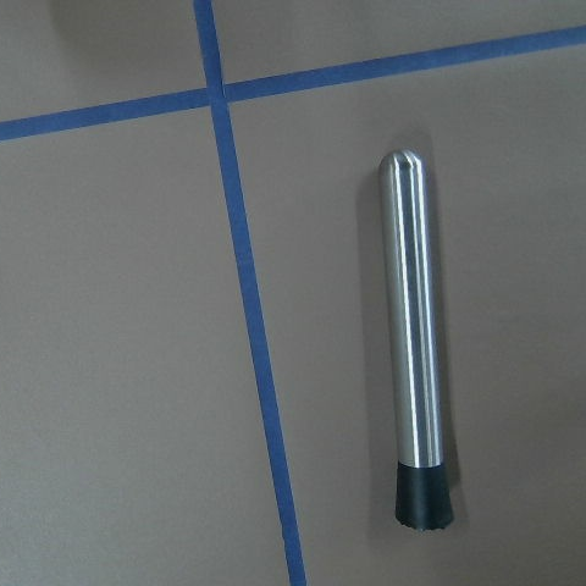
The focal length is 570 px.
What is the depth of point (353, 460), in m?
0.34
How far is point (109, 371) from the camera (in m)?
0.33
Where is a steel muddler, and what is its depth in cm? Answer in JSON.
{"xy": [414, 354], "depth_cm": 31.4}
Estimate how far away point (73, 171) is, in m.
0.32
